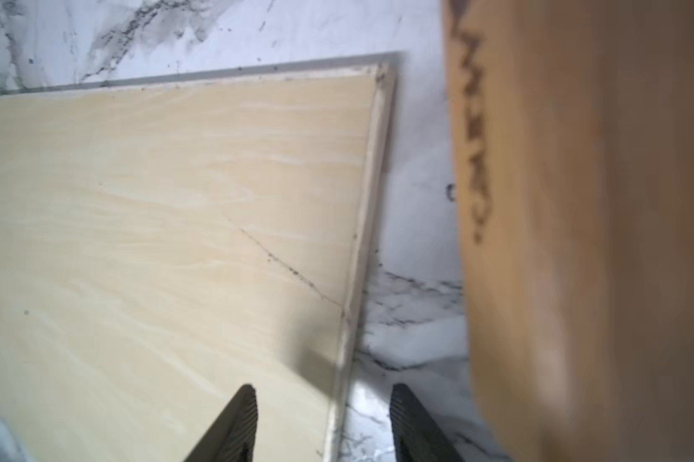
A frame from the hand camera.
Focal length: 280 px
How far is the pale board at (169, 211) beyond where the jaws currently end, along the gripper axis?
6.5 cm.
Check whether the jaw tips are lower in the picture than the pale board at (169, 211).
Yes.
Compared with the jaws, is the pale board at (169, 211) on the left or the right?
Left.
